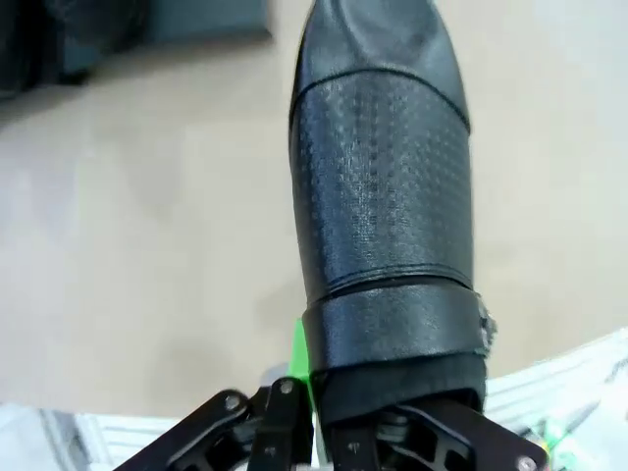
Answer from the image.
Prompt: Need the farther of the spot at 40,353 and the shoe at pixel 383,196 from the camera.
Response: The spot at 40,353.

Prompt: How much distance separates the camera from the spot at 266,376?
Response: 32.9 centimetres.

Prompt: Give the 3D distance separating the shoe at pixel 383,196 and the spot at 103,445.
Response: 65.3 centimetres.

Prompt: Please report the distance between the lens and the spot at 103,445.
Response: 47.4 centimetres.

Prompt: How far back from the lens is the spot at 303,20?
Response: 31.1 centimetres.

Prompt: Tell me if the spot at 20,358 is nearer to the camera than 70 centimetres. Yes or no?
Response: Yes.

